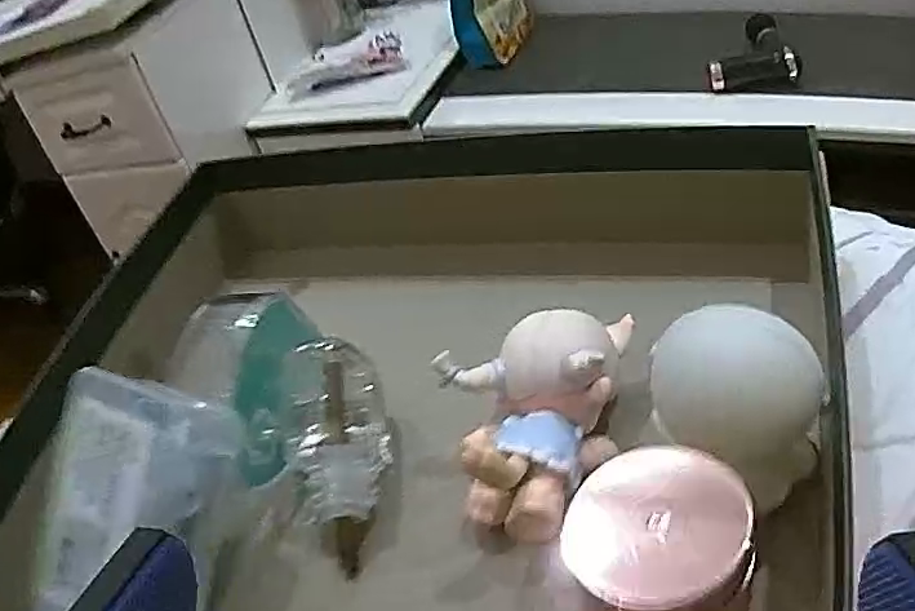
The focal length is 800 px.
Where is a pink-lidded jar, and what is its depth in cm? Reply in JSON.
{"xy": [654, 539], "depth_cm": 17.4}
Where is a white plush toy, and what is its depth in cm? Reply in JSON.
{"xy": [733, 376], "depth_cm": 19.3}
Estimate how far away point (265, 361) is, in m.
0.258
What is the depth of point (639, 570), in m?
0.169
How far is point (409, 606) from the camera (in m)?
0.229
